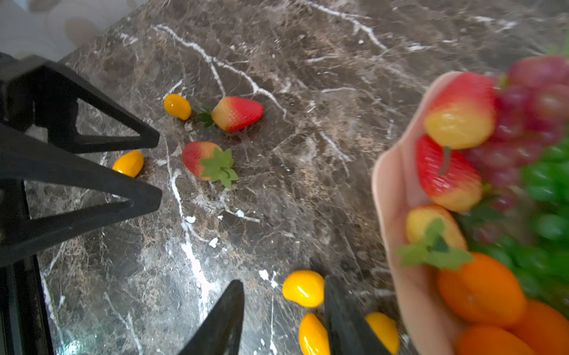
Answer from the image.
Using the red strawberry at 236,112 as the anchor, say whether the red-and-yellow strawberry at 461,112 is right or left of it in the image. -> Right
To bring the shallow pale pink fruit bowl at 433,327 to the red strawberry at 236,112, is the motion to the right or to the left in the image? -> Left
Toward the shallow pale pink fruit bowl at 433,327, does the red strawberry at 236,112 need to move up or down in the image? -> Down
To reach the shallow pale pink fruit bowl at 433,327 in this image, which way should the red-and-yellow strawberry at 461,112 go vertically? -> Down
When the red strawberry at 236,112 is moved over to the shallow pale pink fruit bowl at 433,327, does it end up farther from the camera or closer to it? -> Closer
